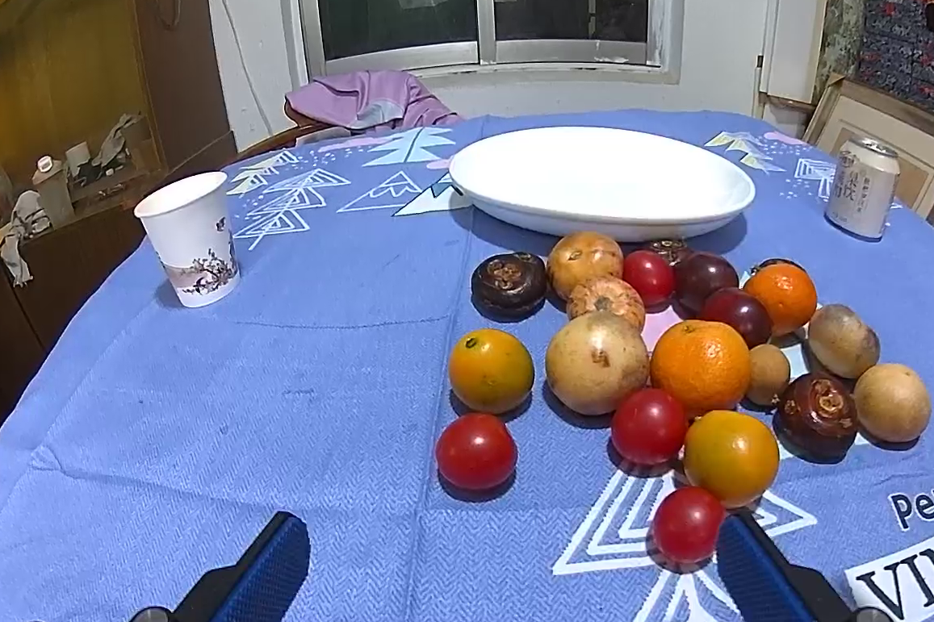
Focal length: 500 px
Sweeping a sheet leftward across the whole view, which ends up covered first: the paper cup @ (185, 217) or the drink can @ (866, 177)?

the drink can

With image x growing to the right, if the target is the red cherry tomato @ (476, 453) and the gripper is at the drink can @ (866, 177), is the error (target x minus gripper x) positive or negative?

negative

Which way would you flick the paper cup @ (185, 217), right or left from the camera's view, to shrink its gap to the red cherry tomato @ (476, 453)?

right

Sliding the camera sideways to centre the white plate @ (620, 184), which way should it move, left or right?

right

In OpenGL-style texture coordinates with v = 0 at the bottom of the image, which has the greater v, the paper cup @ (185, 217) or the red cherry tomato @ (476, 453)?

the paper cup

